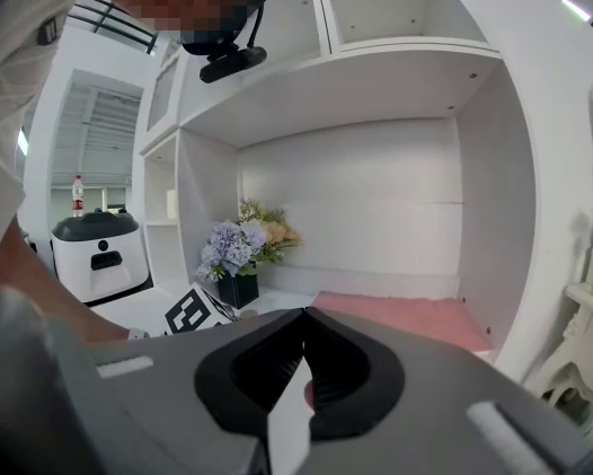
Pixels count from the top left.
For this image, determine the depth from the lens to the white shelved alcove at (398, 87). I'd say 22.5 cm.
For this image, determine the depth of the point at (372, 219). I'd say 42.6 cm.
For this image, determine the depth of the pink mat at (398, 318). I'd say 32.2 cm.
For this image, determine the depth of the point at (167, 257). I'd say 58.4 cm.
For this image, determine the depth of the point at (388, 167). I'd say 38.6 cm.
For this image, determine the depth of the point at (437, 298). I'd say 36.5 cm.
